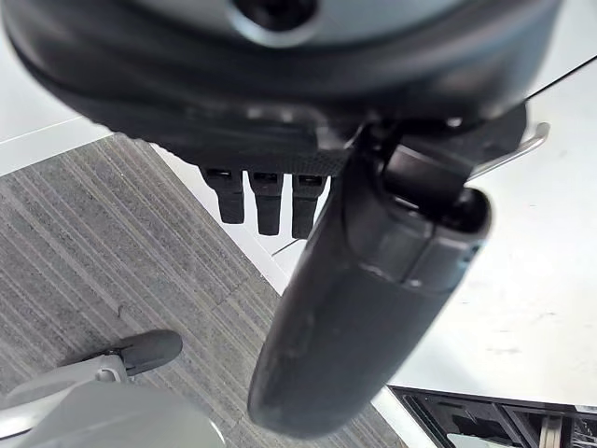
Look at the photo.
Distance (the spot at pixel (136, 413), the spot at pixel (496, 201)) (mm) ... 364
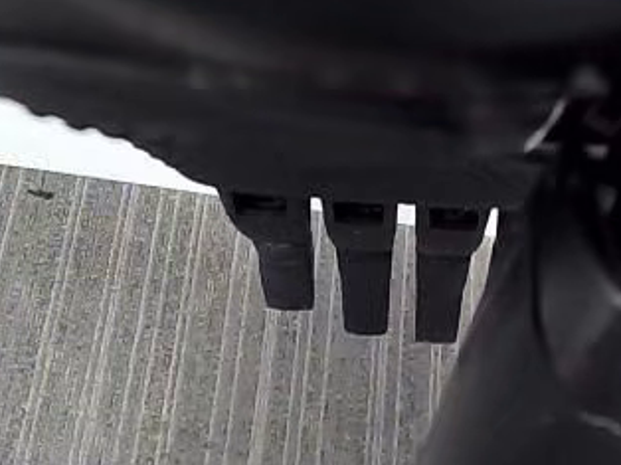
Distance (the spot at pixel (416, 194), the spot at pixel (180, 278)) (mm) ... 648
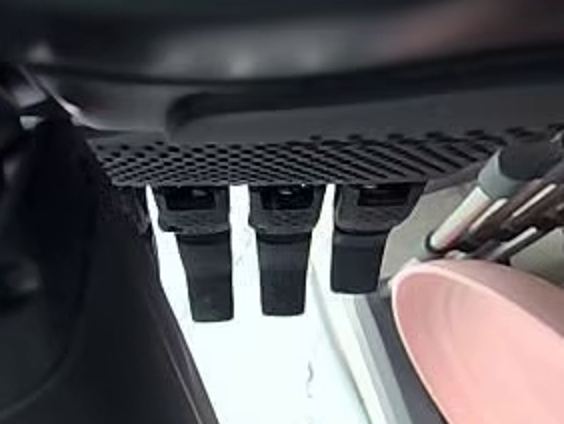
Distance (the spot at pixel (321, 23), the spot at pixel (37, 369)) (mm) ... 36
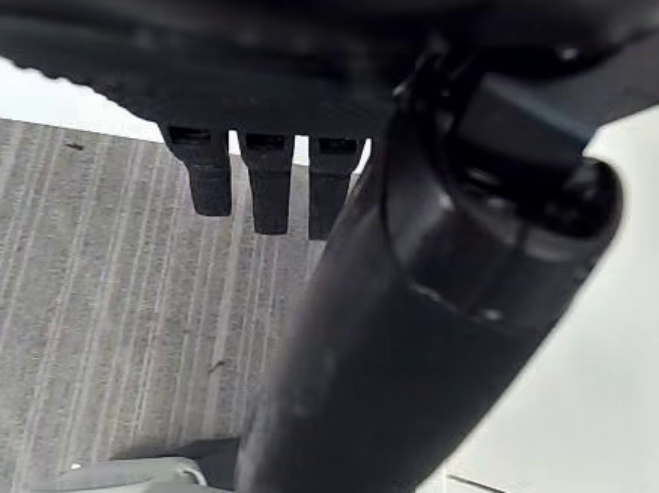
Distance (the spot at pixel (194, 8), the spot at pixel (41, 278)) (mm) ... 709
